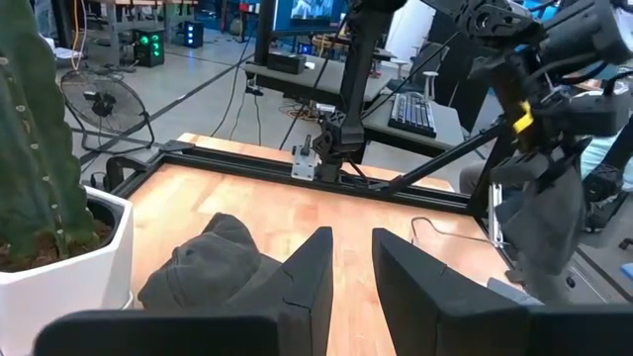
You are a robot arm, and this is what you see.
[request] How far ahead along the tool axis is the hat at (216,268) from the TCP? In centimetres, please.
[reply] 24.1cm
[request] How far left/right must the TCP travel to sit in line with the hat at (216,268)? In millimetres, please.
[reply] 140mm left
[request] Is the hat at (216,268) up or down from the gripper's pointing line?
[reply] down
